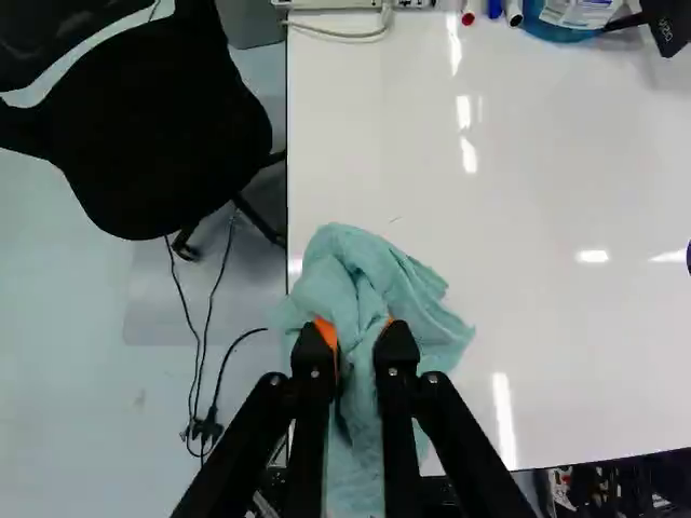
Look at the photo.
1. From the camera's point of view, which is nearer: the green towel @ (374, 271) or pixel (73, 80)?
the green towel @ (374, 271)
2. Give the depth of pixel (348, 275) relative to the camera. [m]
0.15 m
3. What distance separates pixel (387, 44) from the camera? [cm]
34 cm
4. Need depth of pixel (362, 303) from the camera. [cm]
15 cm
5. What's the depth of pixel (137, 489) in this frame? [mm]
934 mm
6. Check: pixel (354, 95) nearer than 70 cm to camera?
yes
